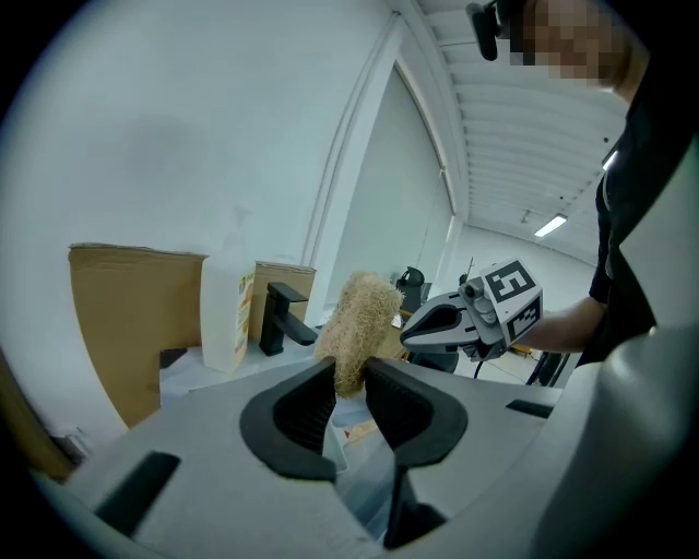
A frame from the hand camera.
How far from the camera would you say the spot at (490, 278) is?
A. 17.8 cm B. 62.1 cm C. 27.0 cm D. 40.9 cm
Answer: A.
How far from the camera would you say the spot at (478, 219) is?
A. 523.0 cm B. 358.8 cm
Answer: B.
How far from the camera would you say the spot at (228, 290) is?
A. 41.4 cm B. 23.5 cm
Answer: B.
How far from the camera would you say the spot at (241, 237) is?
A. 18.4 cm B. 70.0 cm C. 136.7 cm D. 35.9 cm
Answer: D.
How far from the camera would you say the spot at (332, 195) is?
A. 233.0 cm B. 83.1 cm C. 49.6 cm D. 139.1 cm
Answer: C.
